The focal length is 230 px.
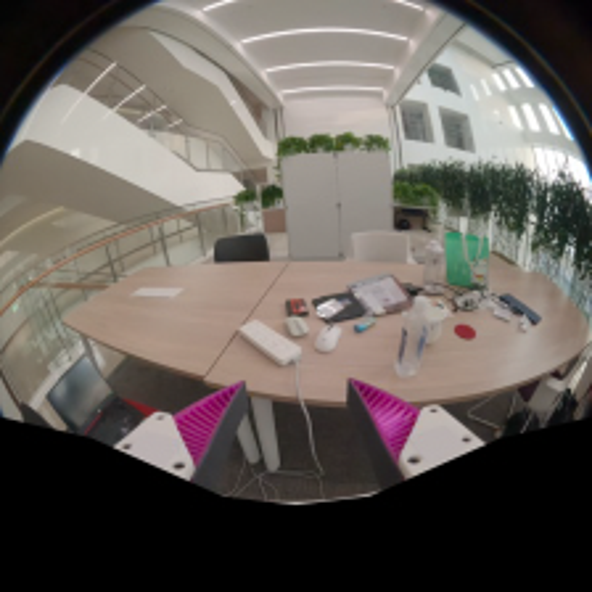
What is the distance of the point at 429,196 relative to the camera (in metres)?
2.816

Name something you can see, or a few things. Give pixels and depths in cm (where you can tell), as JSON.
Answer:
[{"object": "table", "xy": [186, 323], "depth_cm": 85.3}, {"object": "white cabinet", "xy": [336, 199], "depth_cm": 304.5}, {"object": "white cup", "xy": [437, 326], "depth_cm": 58.2}, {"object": "dark chair", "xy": [241, 249], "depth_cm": 186.9}, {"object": "green see-through container", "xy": [466, 257]}, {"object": "folder", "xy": [381, 297], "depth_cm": 89.2}]

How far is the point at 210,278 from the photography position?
130.3cm

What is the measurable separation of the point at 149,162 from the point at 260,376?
151.56 inches

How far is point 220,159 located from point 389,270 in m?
5.785

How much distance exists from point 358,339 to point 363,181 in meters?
2.859

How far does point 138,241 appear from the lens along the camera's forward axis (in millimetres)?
3423

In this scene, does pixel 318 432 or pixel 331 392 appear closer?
pixel 331 392

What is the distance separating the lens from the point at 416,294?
916 mm

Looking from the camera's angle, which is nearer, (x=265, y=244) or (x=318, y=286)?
(x=318, y=286)

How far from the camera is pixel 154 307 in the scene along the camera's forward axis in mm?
1009

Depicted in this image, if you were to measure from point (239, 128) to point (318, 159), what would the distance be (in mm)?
3554

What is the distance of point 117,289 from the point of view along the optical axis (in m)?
1.335

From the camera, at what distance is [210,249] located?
5.021 m

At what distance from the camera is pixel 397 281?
945 mm

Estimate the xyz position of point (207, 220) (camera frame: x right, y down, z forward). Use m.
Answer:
(-2.059, -1.686, 4.821)

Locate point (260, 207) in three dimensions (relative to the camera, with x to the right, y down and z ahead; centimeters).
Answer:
(-58.7, -137.3, 344.2)

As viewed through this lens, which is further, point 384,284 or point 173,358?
point 384,284
